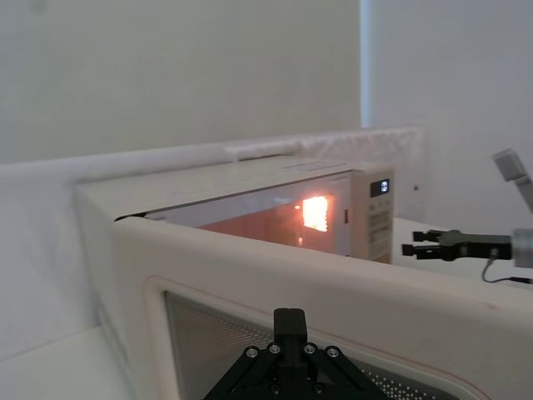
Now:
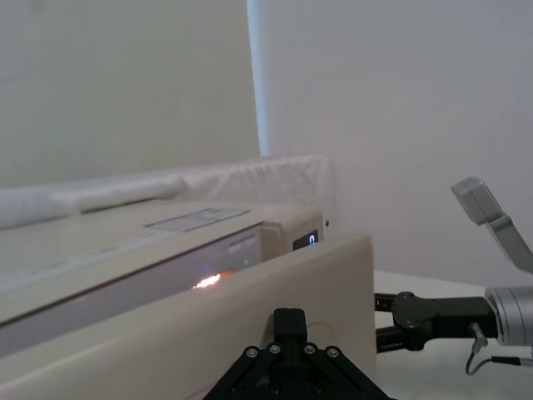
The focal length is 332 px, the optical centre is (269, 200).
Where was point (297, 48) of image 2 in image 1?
[403, 29]
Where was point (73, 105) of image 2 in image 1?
[230, 88]
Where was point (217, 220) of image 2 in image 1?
[325, 167]
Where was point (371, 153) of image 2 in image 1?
[465, 126]
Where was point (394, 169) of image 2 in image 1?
[486, 142]
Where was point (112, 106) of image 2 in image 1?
[253, 88]
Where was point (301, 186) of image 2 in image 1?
[394, 153]
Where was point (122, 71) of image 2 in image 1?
[261, 61]
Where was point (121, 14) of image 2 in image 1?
[262, 19]
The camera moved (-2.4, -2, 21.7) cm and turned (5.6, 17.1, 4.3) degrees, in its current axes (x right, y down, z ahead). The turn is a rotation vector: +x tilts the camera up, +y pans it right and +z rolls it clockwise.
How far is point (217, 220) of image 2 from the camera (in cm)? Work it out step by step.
Same point in image 1: (325, 167)
Lens distortion: small
With the camera's turn undone = (325, 167) rotated by (-5.6, -17.1, -4.3) degrees = (224, 200)
Parallax in y = 200 - 220 = -20 px
Pixels from centre = 200 - 200 = 0 px
Depth = (focal length * move down - pixels from centre * move ahead) / parallax = (332 * (-2) - 0 * 21.7) / (-20) = (-664 - 0) / (-20) = -664 / (-20) = 33.2 cm
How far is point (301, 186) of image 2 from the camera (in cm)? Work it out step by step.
Same point in image 1: (394, 153)
Lens distortion: small
With the camera's turn undone = (394, 153) rotated by (-5.6, -17.1, -4.3) degrees = (287, 183)
Parallax in x = 287 - 301 = -14 px
Pixels from centre = 287 - 269 = 18 px
Depth = (focal length * move right - pixels from centre * move ahead) / parallax = (332 * (-2.4) - 18 * 21.7) / (-14) = (-796.8 - 390.6) / (-14) = -1187.4 / (-14) = 84.8 cm
